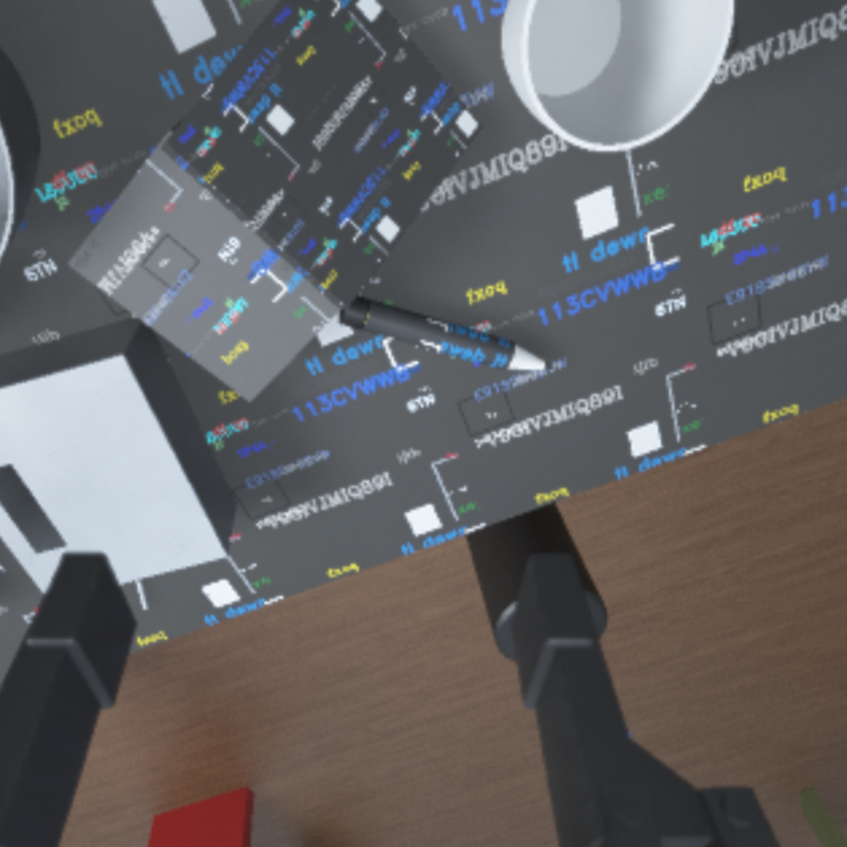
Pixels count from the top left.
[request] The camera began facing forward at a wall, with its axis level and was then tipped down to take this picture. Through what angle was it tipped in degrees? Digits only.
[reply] 59
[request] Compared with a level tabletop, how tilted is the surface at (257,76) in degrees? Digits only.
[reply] 29
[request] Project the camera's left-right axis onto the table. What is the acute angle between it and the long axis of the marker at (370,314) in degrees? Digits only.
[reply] 20
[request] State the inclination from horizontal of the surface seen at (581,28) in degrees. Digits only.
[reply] 0
